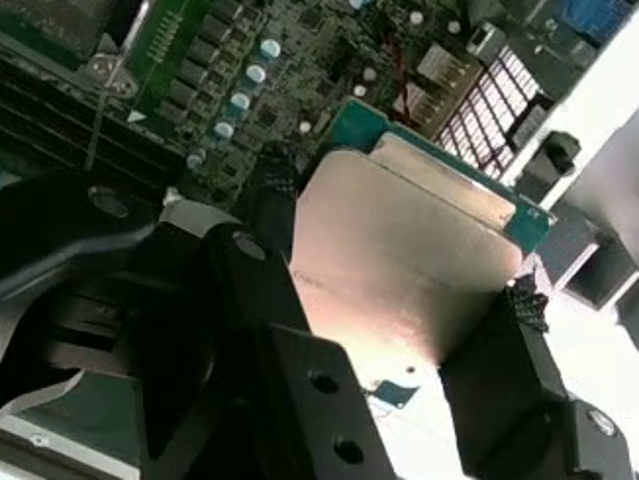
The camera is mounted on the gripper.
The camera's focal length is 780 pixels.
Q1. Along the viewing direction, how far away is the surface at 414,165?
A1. Around 0.135 m.

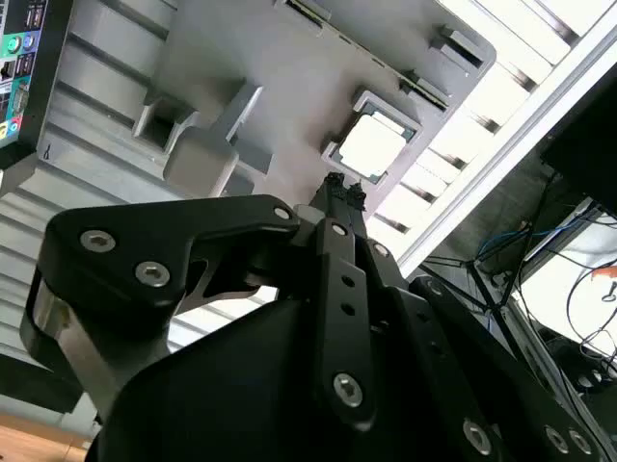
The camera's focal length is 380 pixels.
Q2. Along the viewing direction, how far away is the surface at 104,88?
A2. Around 0.306 m.

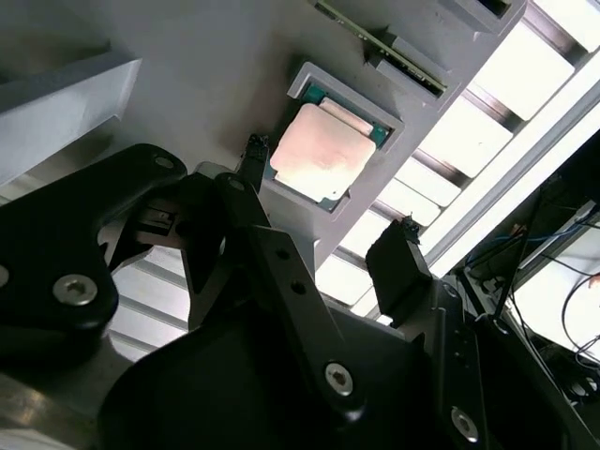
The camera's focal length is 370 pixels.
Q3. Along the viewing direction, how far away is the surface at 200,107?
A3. Around 0.188 m.

